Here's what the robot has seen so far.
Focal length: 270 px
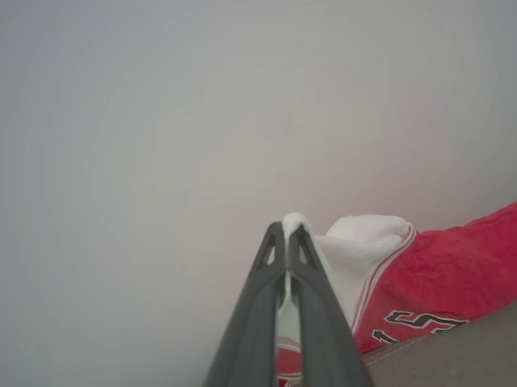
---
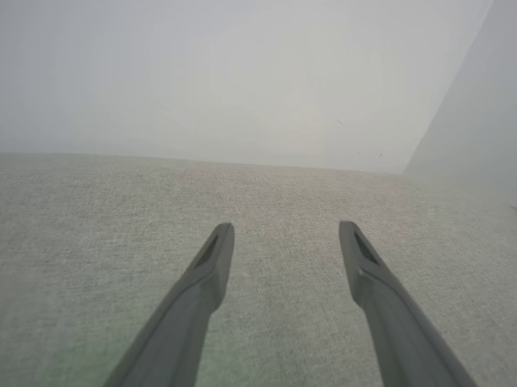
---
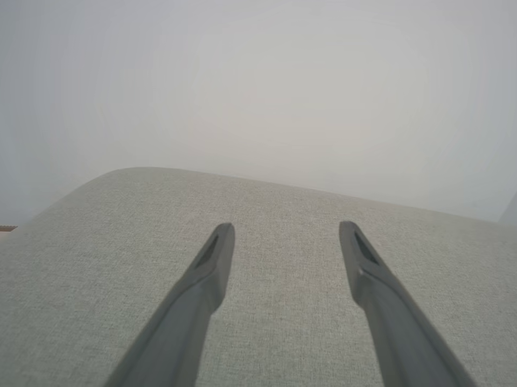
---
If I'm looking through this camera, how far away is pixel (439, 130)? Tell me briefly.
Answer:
Its depth is about 0.583 meters.
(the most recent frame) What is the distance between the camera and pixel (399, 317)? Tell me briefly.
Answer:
That's 0.059 meters.
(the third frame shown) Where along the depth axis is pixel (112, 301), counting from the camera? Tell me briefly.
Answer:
Maybe 0.246 meters.
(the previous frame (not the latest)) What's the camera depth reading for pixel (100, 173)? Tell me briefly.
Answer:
I'd estimate 0.259 meters.
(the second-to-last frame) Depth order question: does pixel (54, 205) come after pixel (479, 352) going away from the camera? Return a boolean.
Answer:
True
